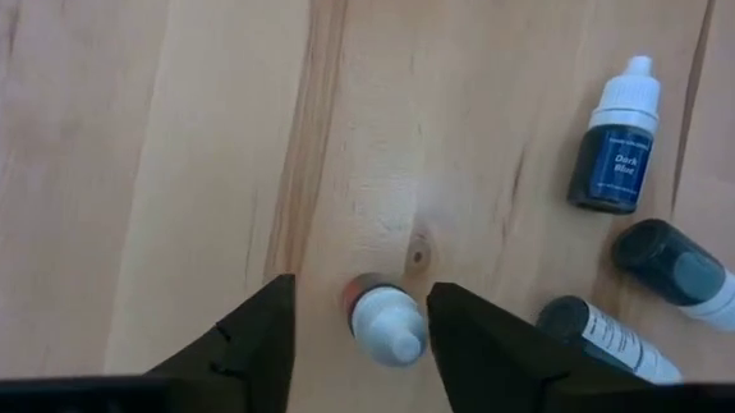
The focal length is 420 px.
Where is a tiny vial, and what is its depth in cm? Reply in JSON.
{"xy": [572, 321], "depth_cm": 12.2}
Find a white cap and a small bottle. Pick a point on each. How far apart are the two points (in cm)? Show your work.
White cap: at (628, 104), depth ≈ 12.0 cm
Small bottle: at (616, 142), depth ≈ 11.9 cm
Difference in the image plane ≈ 1.2 cm
Depth difference = 12.0 - 11.9 = 0.1 cm
Total distance = √(difference in the image plane² + depth difference²) = √(1.2² + 0.1²) = 1.2 cm
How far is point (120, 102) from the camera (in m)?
0.127
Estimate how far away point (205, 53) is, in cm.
12.8
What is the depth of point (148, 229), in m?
0.128
